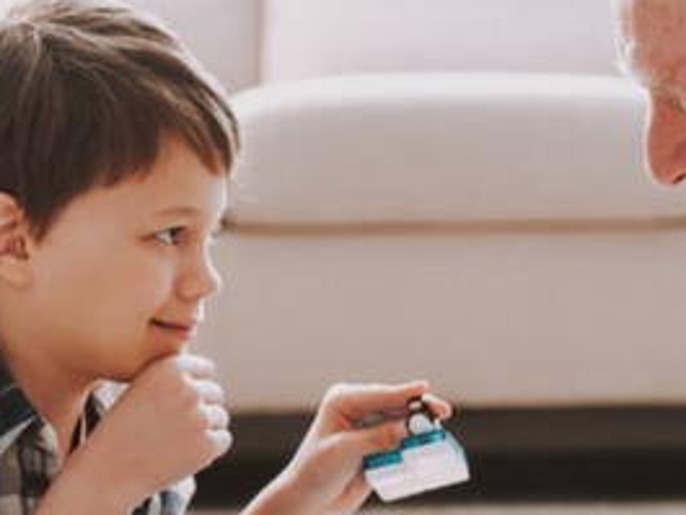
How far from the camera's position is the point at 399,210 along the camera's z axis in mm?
2582

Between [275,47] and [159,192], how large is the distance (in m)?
1.87

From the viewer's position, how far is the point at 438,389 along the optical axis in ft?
8.60

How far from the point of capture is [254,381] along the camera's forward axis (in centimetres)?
265

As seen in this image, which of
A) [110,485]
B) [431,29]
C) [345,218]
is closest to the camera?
[110,485]

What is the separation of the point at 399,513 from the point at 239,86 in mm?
941

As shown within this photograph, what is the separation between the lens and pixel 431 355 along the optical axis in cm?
263

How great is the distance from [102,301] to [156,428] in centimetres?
10

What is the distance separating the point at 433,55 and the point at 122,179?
176 centimetres

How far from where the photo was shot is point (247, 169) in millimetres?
2570

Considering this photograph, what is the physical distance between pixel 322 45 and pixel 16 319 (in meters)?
1.76

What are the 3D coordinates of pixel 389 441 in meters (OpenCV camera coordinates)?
(0.03, 0.13, 1.56)

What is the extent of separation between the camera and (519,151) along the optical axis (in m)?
2.56

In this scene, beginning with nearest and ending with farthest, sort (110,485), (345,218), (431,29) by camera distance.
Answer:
(110,485) → (345,218) → (431,29)

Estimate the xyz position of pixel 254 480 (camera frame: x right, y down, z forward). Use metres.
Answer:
(-0.11, 0.29, 2.83)

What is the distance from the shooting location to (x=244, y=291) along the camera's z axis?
2.63 meters

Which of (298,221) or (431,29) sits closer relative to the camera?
(298,221)

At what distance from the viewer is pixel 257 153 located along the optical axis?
2.58 m

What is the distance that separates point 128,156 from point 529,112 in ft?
3.87

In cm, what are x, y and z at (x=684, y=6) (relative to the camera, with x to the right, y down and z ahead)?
(21, -15, 129)

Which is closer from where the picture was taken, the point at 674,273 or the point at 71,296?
the point at 71,296

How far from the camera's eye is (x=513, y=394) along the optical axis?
8.66 ft
